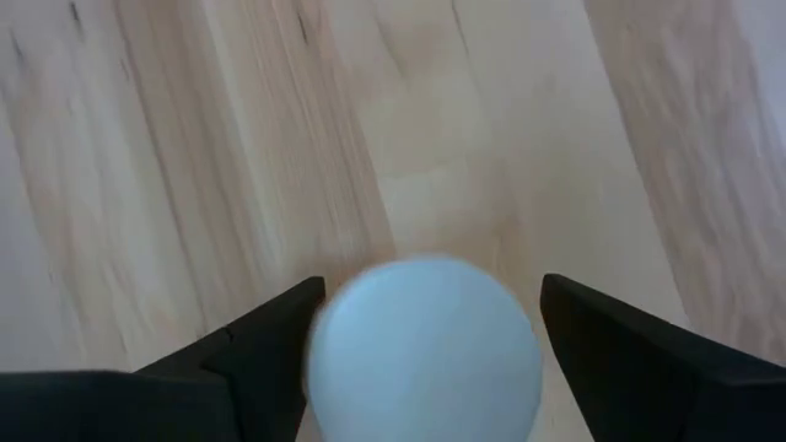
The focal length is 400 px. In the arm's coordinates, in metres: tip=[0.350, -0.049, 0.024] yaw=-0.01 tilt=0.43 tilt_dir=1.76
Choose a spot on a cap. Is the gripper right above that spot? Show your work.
Cap: at (423, 344)
Where the gripper would land: (433, 294)
Gap right in the image ≈ -0.002 m
Gap up in the image ≈ -0.006 m
Image right, in the arm's axes = (cos(yaw), sin(yaw)) = (cos(-0.01), sin(-0.01)) = (1.000, -0.010)
Image up, in the arm's axes = (-sin(yaw), cos(yaw)) = (0.010, 1.000)
Move = gap right × image right + gap up × image up = -0.002 × (1.000, -0.010) + (-0.006) × (0.010, 1.000) = (-0.002, -0.006) m
Goal = tip + move = (0.350, -0.049) + (-0.002, -0.006) = (0.348, -0.055) m
Length of the move = √((-0.002)² + (-0.006)²) = 0.006 m
Lined up (within 0.02 m)? 0.006 < 0.02, so yes
